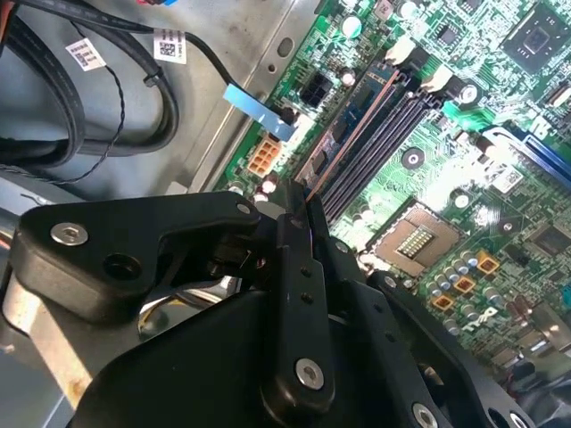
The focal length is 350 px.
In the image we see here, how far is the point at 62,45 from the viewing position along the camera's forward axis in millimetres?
171

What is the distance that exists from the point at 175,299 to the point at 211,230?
0.520 feet

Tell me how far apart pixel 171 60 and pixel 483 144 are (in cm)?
15.3

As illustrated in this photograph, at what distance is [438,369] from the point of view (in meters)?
0.091

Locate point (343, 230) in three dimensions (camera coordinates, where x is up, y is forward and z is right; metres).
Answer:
(-0.010, 0.208, 0.034)

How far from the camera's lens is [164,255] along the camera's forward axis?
88mm

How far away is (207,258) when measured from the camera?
106 millimetres

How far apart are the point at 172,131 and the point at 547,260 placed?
23.6 centimetres

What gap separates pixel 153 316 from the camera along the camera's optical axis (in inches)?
10.29

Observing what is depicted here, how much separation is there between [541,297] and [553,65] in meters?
0.149

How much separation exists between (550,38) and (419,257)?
12.5cm

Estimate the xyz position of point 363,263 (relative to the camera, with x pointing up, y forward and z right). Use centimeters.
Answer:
(-3.1, 21.7, 4.8)

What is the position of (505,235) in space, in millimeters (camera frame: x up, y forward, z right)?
(-13, 207, 131)

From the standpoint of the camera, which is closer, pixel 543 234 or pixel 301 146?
pixel 301 146

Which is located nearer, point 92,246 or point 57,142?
point 92,246

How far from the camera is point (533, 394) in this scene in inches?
7.98

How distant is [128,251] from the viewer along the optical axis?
0.073 metres

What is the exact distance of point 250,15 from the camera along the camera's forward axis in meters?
0.167

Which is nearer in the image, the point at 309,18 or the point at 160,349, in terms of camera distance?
the point at 160,349

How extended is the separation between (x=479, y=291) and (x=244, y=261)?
18.6cm

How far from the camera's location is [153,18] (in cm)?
16.6

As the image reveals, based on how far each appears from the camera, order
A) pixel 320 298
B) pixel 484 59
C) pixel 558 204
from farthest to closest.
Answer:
pixel 558 204 → pixel 484 59 → pixel 320 298

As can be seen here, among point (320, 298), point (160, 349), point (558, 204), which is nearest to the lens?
point (160, 349)
